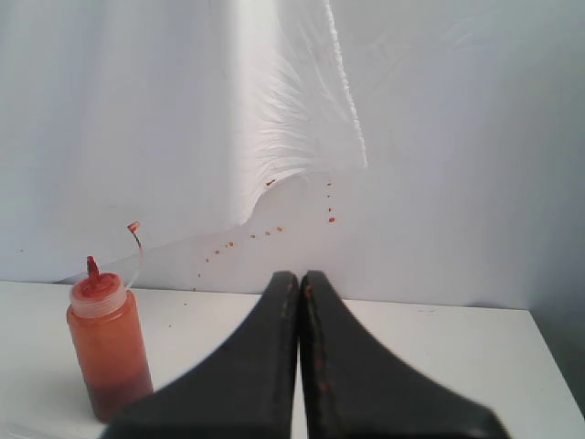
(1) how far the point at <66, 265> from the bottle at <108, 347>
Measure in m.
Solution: About 0.346 metres.
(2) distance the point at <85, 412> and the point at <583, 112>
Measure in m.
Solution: About 0.692 metres.
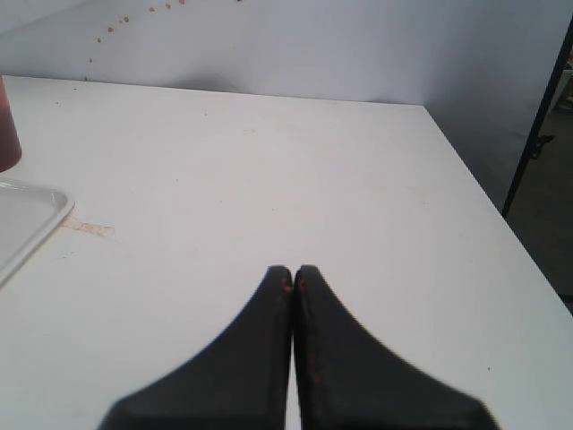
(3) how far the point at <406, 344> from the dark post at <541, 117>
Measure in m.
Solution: About 0.518 metres.
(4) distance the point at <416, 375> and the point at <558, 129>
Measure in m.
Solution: About 2.733 metres.
